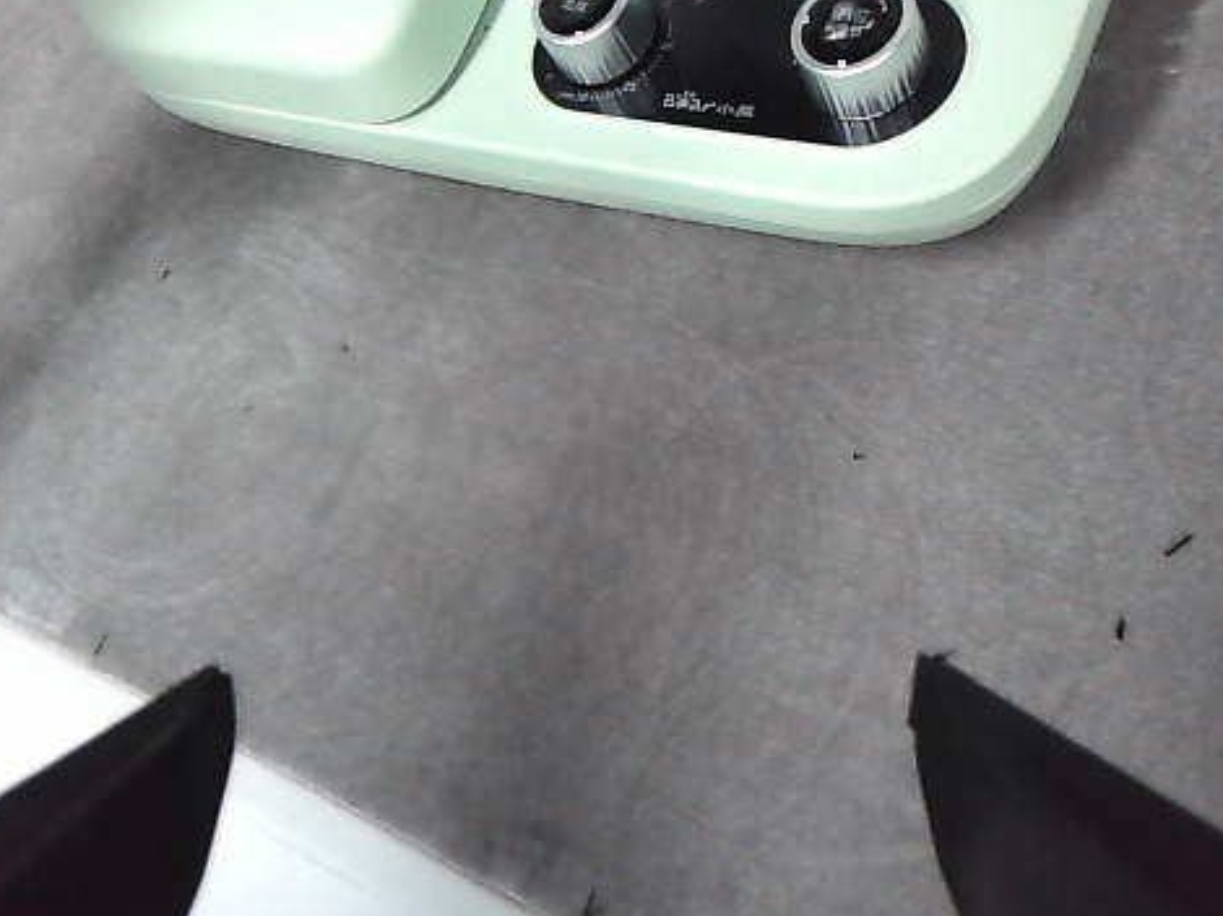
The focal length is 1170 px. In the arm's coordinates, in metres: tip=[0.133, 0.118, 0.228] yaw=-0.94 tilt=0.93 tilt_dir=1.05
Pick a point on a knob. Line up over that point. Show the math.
Knob: pixel (594, 14)
Where the gripper would land: (972, 876)
Offset right in the picture ≈ -0.059 m
Offset up in the picture ≈ 0.233 m
Picture right, in the arm's axes = (cos(yaw), sin(yaw)) = (cos(-0.94), sin(-0.94)) = (0.590, -0.808)
Picture up, in the arm's axes = (-sin(yaw), cos(yaw)) = (0.808, 0.590)
Move = offset right × picture right + offset up × picture up = -0.059 × (0.590, -0.808) + 0.233 × (0.808, 0.590) = (0.153, 0.185) m
Goal = tip + move = (0.133, 0.118) + (0.153, 0.185) = (0.286, 0.303) m
Distance to move = √(0.153² + 0.185²) = 0.240 m
Lined up before moving (within 0.02 m)? 0.240 ≥ 0.02, so no
